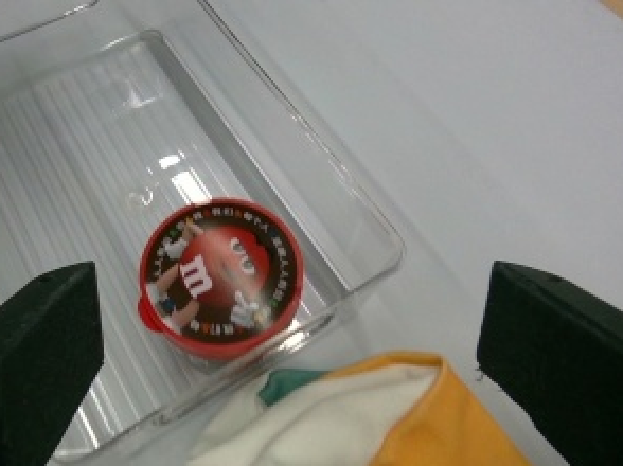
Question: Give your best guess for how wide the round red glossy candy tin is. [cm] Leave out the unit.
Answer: 6.2

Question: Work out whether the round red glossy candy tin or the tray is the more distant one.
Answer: tray

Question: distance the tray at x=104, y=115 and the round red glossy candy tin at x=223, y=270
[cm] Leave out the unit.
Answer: 18.5

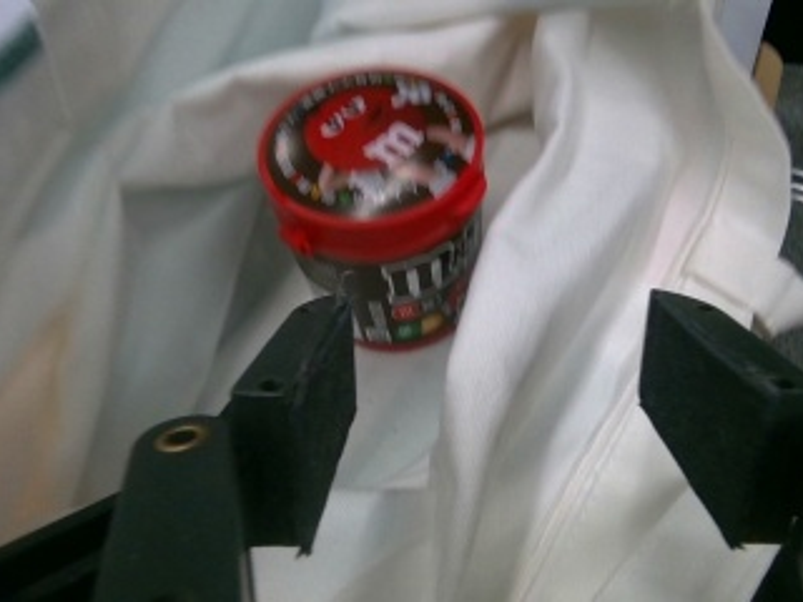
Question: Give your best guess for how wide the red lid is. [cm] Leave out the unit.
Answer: 6.0

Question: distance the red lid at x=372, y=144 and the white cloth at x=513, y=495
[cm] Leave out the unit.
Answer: 10.5

